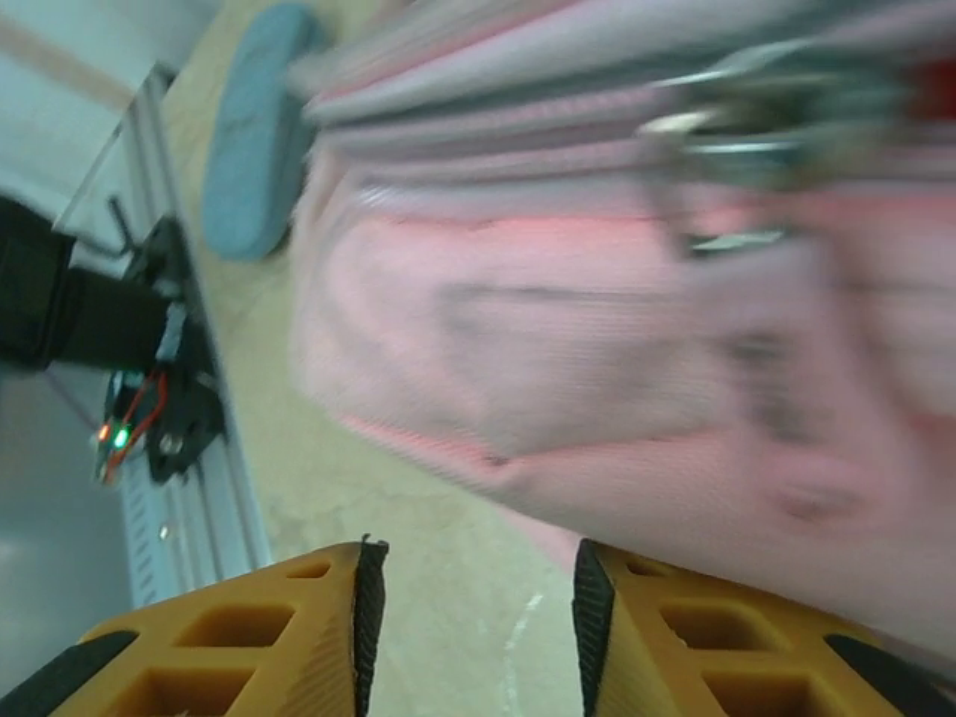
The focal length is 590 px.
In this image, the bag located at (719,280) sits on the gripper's right.
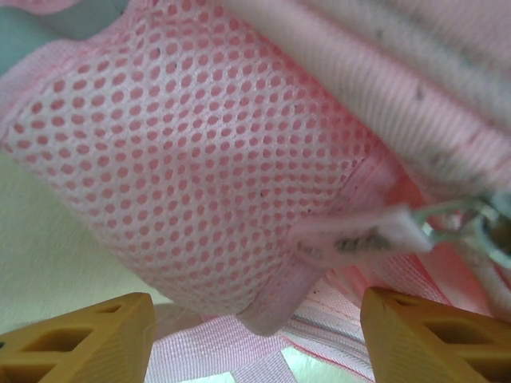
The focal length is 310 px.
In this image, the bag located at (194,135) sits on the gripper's left.
